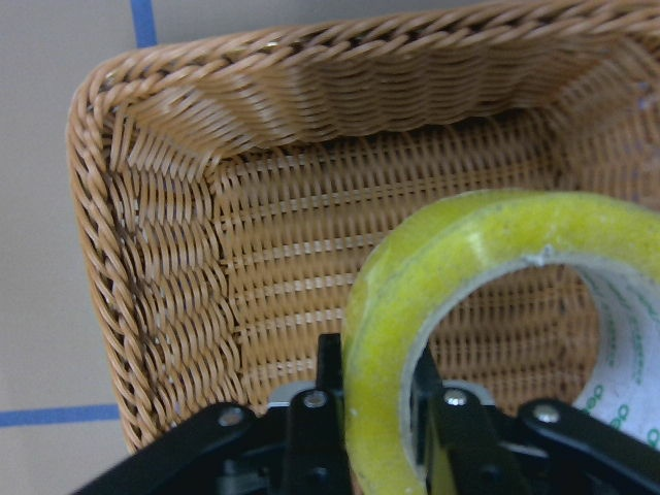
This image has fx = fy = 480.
Depth order question: does the basket floor at 269,259 come after the surface at 166,375 going away from the camera? Return a boolean.
true

How far from the camera would you say the surface at 155,176 is? Report lengths in centimetres.
Roughly 21.7 cm.

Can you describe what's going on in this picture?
A black gripper is holding a roll of yellow-green tape above a tan woven basket. The basket sits on a pale grey surface marked with blue lines. The inside of the tape roll's core is white with green printing.

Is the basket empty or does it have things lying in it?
The part of the basket that can be seen looks empty.

depth of the surface at 197,347
Report lengths in centimetres.
Depth: 23.9 cm.

How far away from the viewer does the tape at 464,279 sit? Report lengths in centimetres.
The tape at 464,279 sits about 12.4 cm away.

